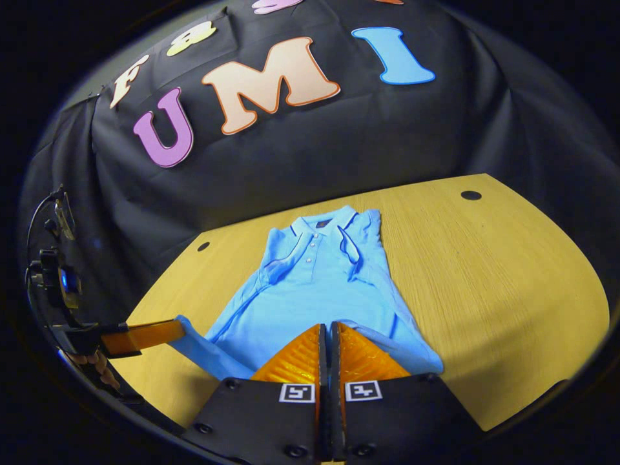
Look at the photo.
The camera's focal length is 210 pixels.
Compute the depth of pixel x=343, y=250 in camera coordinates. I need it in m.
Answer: Measured from the camera, pixel x=343, y=250 is 0.373 m away.
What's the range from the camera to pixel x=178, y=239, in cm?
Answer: The distance from the camera to pixel x=178, y=239 is 68.9 cm.
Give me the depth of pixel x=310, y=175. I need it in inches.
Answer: The camera sees pixel x=310, y=175 at a depth of 23.1 in.
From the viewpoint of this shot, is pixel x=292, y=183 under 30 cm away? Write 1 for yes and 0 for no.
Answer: 0
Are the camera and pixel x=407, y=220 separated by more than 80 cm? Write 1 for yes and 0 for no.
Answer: 0
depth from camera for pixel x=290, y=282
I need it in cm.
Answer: The range from the camera to pixel x=290, y=282 is 34.5 cm.
